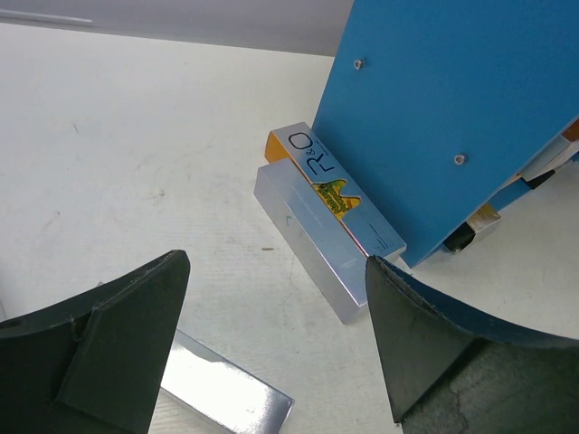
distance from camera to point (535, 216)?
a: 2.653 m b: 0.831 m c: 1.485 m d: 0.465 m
d: 0.465 m
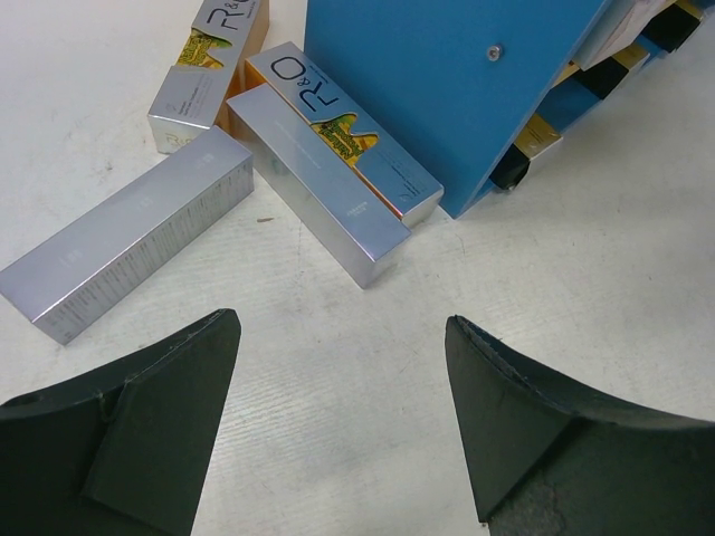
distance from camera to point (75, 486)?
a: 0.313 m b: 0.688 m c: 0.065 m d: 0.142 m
c: 0.065 m
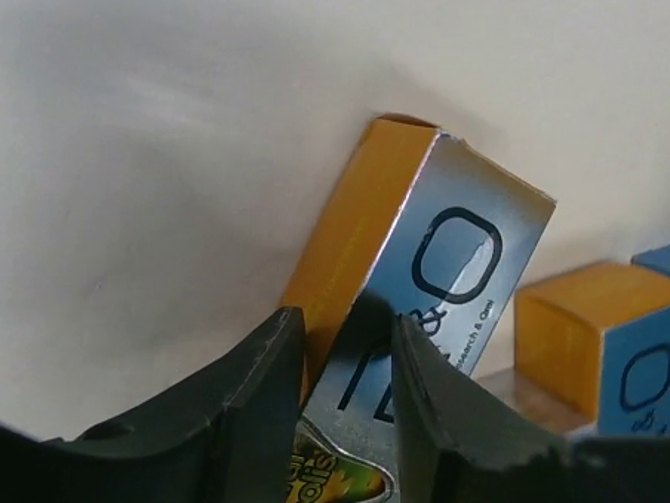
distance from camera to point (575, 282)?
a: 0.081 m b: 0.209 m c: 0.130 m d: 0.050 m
b: 0.209 m
